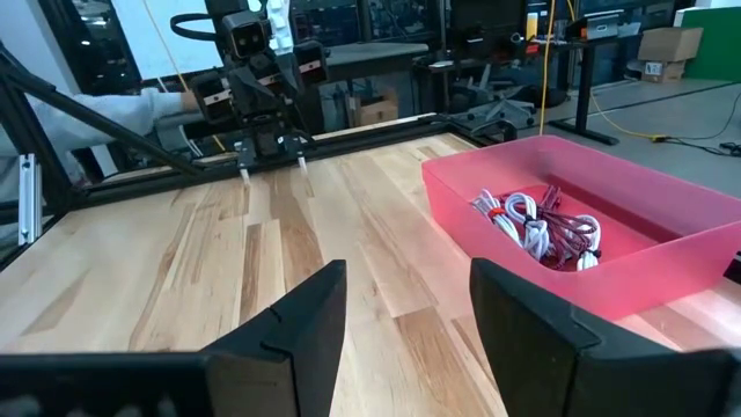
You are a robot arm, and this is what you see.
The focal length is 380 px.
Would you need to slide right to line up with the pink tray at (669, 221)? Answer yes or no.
yes
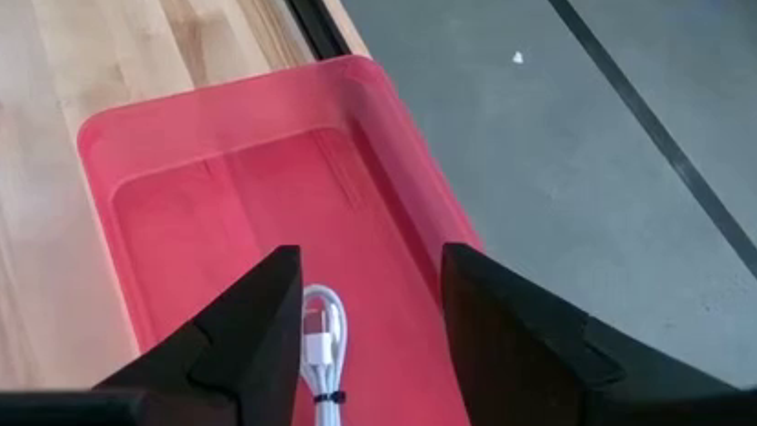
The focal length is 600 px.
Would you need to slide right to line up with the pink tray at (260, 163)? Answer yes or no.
no
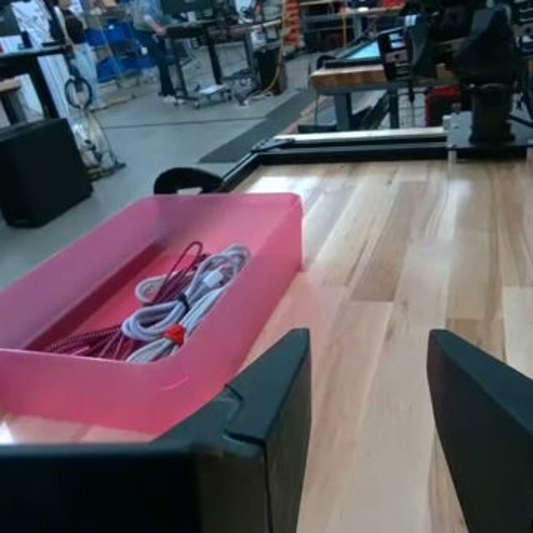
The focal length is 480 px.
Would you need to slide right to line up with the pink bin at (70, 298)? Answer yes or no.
no
